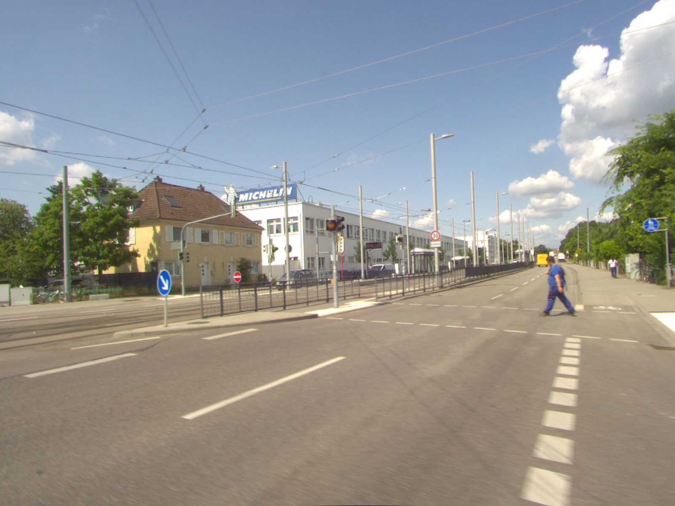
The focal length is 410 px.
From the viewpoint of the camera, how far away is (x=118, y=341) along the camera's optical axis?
8722 mm

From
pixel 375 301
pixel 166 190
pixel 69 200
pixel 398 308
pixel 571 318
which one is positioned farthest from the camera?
pixel 166 190

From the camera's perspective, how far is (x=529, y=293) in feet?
67.9

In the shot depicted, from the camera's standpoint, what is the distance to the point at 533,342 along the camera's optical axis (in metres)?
8.04

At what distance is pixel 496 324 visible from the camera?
1051 centimetres

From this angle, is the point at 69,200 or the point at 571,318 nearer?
the point at 571,318

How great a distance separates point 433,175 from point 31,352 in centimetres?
2069

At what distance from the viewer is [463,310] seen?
1382cm

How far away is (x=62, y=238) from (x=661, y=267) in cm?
4072

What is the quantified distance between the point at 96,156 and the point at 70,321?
5.25 m

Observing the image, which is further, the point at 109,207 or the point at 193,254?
the point at 193,254

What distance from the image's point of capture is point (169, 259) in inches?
1412

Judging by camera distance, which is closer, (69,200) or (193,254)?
(69,200)

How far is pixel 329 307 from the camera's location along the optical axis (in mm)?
14987

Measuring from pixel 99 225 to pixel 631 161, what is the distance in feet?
119

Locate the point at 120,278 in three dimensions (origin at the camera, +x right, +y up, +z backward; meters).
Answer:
(-17.77, -2.03, -35.13)

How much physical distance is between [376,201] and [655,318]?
17140 mm

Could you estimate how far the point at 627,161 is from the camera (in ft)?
86.0

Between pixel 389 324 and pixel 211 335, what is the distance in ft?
14.0

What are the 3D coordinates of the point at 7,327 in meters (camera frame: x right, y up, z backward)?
(-10.22, -2.22, -13.46)

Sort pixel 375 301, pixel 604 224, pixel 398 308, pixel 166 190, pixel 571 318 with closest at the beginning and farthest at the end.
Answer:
pixel 571 318 → pixel 398 308 → pixel 375 301 → pixel 166 190 → pixel 604 224

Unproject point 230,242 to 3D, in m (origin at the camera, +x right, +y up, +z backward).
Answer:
(-10.77, 1.01, -42.82)

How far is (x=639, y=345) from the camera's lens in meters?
7.74
